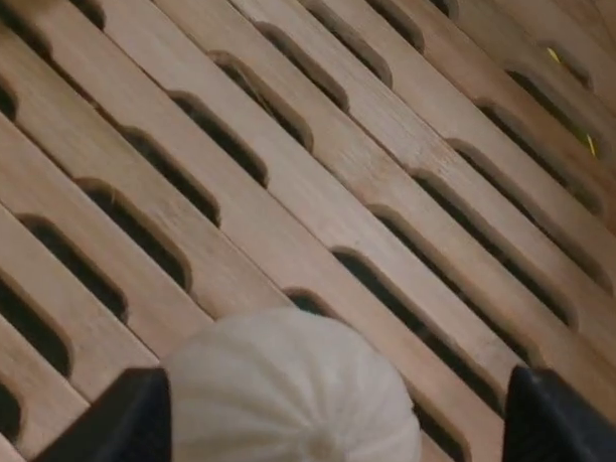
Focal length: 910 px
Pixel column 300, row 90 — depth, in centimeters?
about 19.2 cm
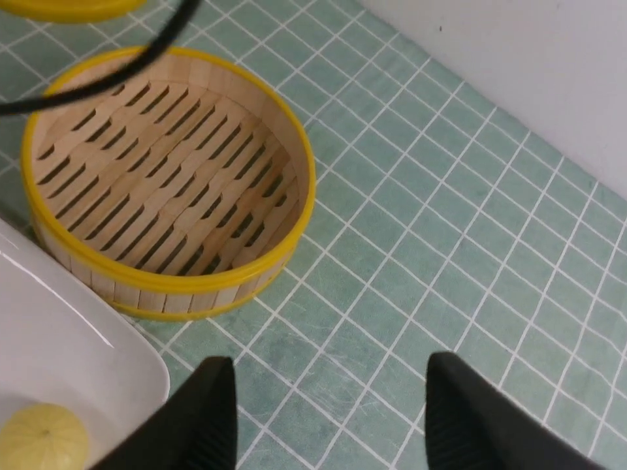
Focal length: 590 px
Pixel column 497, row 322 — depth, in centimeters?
about 55.8 cm
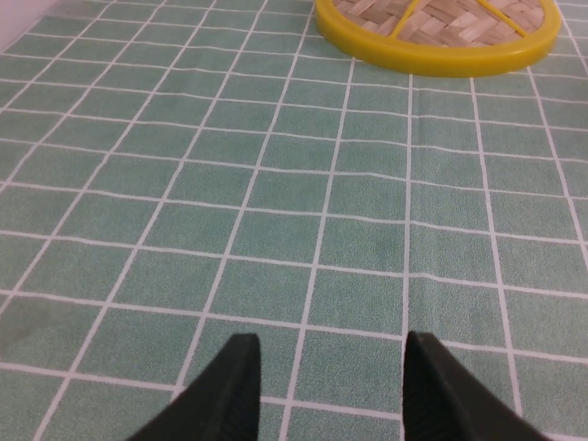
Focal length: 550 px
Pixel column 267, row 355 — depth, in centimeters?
about 24.3 cm
